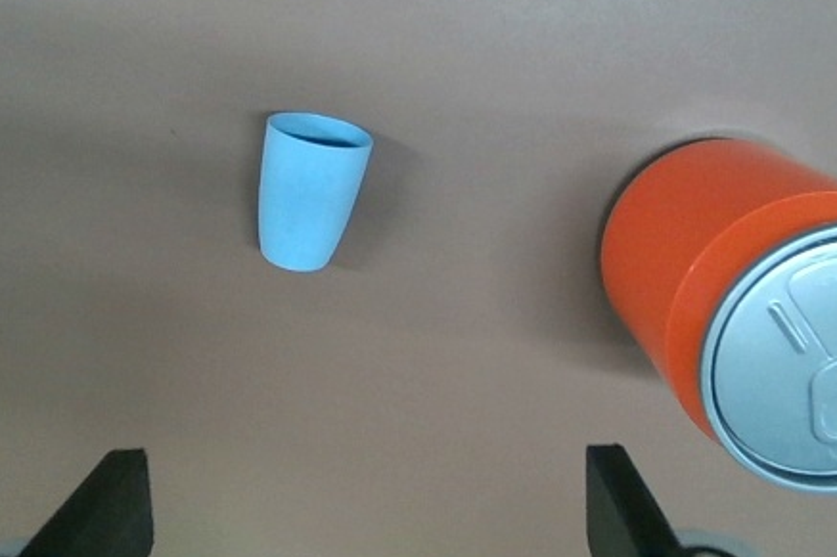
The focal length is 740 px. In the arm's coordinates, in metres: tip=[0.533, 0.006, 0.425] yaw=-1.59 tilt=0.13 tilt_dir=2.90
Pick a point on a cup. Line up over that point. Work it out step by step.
Cup: pixel (313, 165)
Where the gripper would land: (414, 134)
Gap right in the picture: about -0.070 m
Gap up in the picture: about -0.010 m
Picture right, in the arm's axes = (cos(yaw), sin(yaw)) = (cos(-1.59), sin(-1.59)) = (-0.019, -1.000)
Picture up, in the arm's axes = (-sin(yaw), cos(yaw)) = (1.000, -0.019)
Move = gap right * picture right + gap up * picture up = -0.070 * (-0.019, -1.000) + (-0.010) * (1.000, -0.019) = (-0.009, 0.070) m
New position = tip + move = (0.533, 0.006) + (-0.009, 0.070) = (0.524, 0.076) m
Length of the move = sqrt((-0.009)^2 + 0.070^2) = 0.071 m
Lined up already (within 0.02 m)? 0.071 >= 0.02, so no
